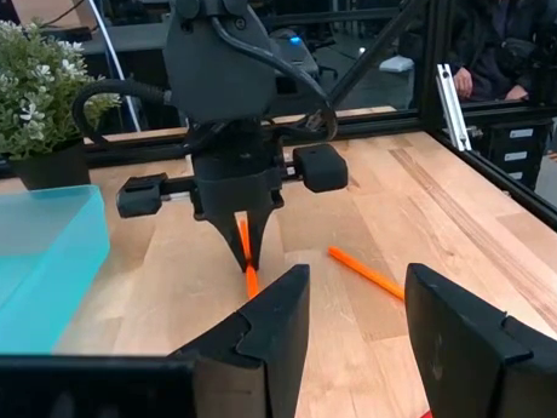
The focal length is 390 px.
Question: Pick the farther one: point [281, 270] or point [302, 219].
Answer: Farther: point [302, 219]

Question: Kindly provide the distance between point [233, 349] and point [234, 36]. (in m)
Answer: It comes to 0.200 meters.

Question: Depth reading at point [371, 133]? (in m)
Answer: Estimated at 0.664 meters.

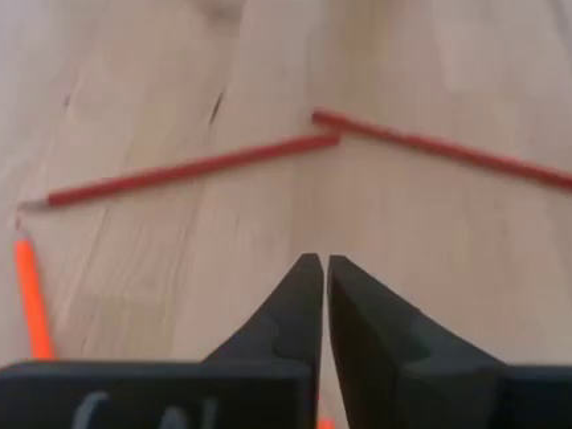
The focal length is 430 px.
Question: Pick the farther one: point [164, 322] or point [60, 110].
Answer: Farther: point [60, 110]

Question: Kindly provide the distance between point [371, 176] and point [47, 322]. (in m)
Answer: It comes to 0.177 meters.

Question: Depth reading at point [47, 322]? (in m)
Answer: Estimated at 0.187 meters.

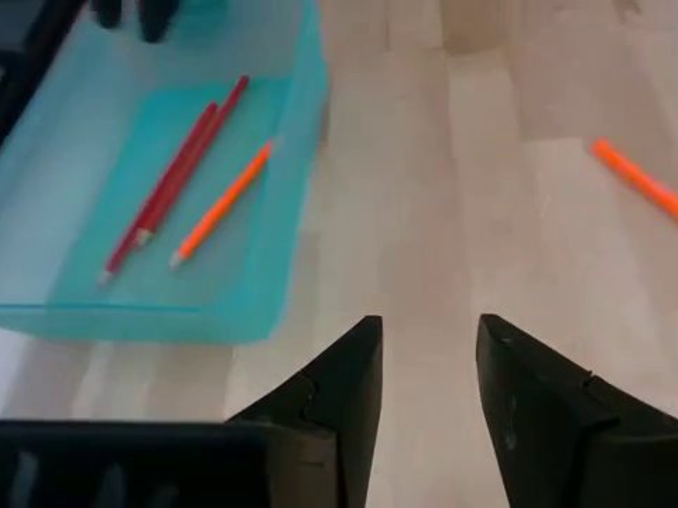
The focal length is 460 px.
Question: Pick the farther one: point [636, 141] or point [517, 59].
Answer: Farther: point [517, 59]

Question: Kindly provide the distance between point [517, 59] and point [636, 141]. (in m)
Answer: It comes to 0.113 meters.

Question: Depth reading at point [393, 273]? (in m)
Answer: Estimated at 0.274 meters.

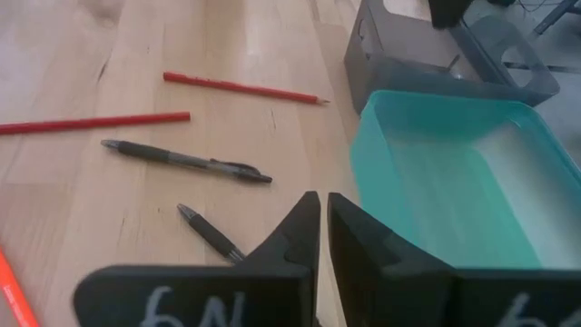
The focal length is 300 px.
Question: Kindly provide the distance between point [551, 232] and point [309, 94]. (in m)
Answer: It comes to 0.272 meters.

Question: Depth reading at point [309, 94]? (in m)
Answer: Estimated at 0.333 meters.

